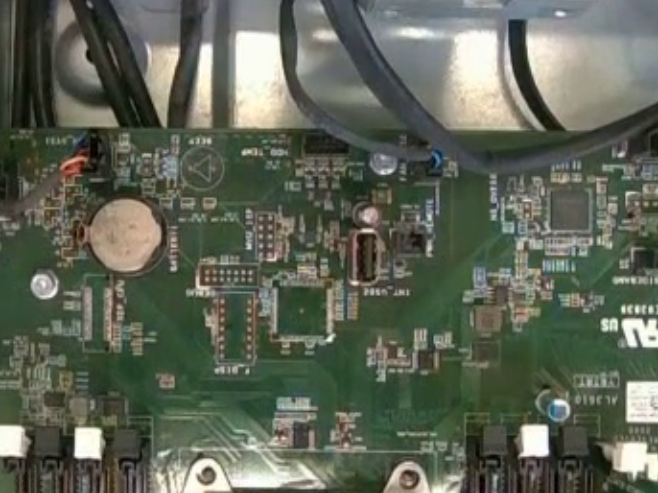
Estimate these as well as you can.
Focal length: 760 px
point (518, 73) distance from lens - 22 centimeters
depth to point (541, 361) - 22 centimeters
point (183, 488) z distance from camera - 21 centimeters
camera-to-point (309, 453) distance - 21 centimeters
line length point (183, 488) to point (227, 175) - 9 centimeters
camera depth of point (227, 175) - 21 centimeters
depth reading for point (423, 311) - 21 centimeters
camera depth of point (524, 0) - 14 centimeters
